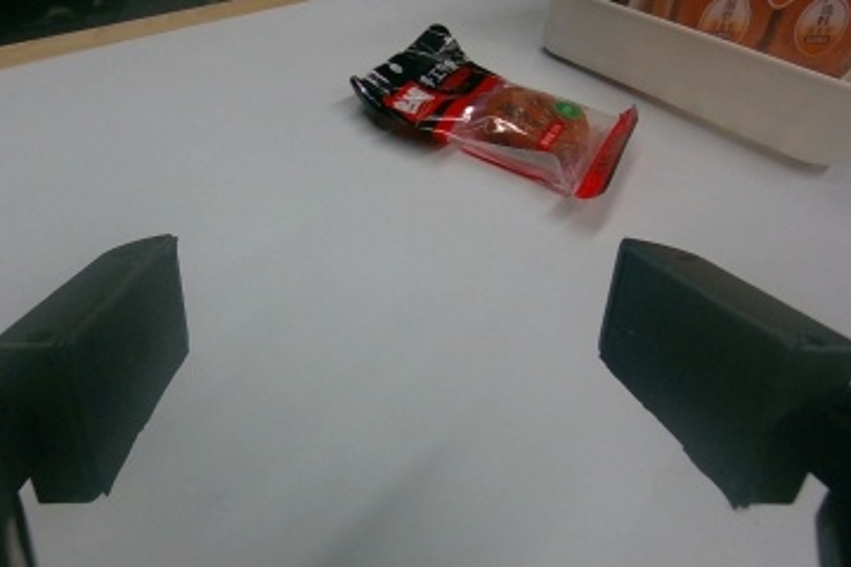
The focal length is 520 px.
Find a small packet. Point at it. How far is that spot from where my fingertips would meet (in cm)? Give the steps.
Where the fingertips would meet: at (384, 261), depth ≈ 10.8 cm
Small packet: at (429, 93), depth ≈ 31.4 cm
Ahead = object depth - fingertip depth = 31.4 - 10.8 = 20.6 cm
Right of the fingertips ≈ 3.7 cm
Down from the fingertips ≈ -11.2 cm
Total distance = √(ahead² + right² + down²) = √(20.6² + 3.7² + (-11.2)²) = 23.7 cm
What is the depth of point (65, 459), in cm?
6.5
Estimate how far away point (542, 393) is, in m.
0.188
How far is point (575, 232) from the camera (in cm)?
25.4
